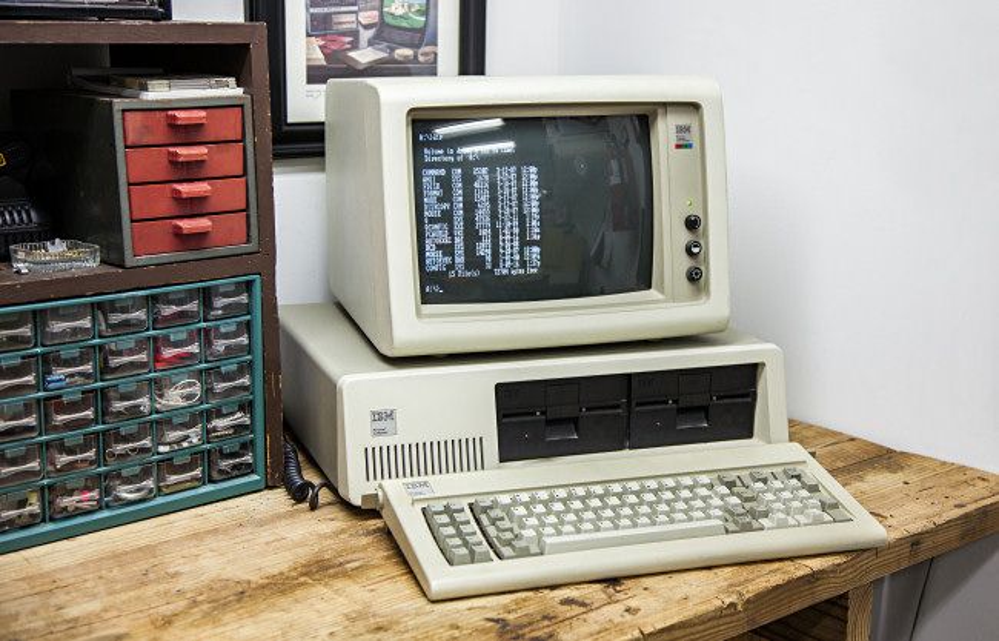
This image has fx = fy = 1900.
How much distance separates the camera from the beige crt monitor? 206 cm.
In this image, is the coiled black cable at pixel (300, 481) over 400 cm away from the camera? Reply YES or NO. NO
Give me the direct distance from the beige keyboard at pixel (621, 517) to the ibm personal computer at pixel (544, 340). roughly 24 cm
